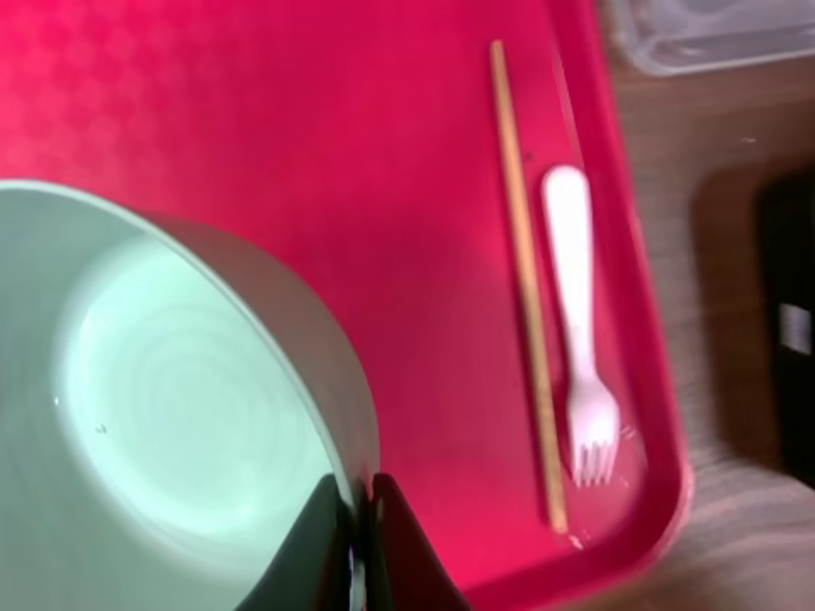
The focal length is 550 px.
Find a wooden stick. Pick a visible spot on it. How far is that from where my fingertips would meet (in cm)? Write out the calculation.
Where the fingertips would meet: pixel (359, 502), depth ≈ 9.5 cm
Wooden stick: pixel (506, 119), depth ≈ 25.8 cm
Ahead = object depth - fingertip depth = 25.8 - 9.5 = 16.3 cm
Right of the fingertips ≈ 6.8 cm
Down from the fingertips ≈ -12.2 cm
Distance = √(ahead² + right² + down²) = √(16.3² + 6.8² + (-12.2)²) = 21.5 cm
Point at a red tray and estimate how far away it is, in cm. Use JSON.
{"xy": [281, 119], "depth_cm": 24.7}
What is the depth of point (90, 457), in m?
0.17
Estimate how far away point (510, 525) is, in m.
0.27
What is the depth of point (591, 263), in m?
0.27
